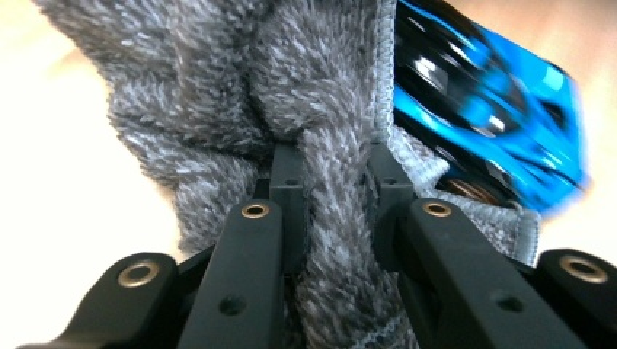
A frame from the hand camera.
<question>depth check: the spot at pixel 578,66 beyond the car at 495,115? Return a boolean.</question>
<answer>True</answer>
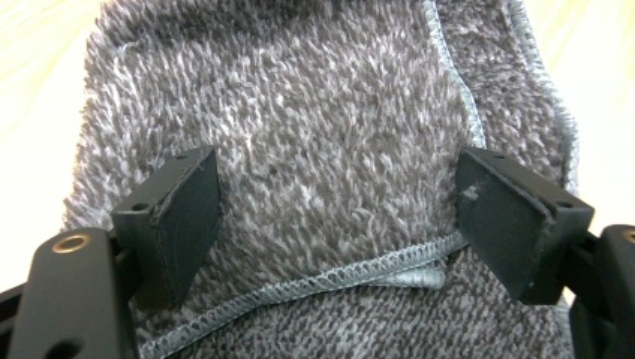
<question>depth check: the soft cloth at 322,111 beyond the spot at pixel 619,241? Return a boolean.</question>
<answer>True</answer>
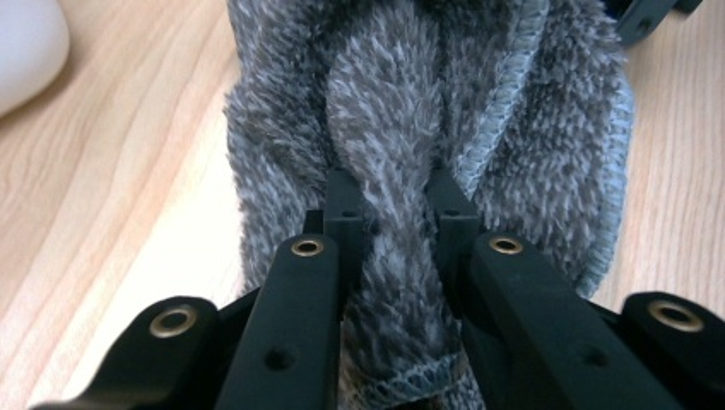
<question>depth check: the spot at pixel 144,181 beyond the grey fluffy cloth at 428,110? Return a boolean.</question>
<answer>True</answer>
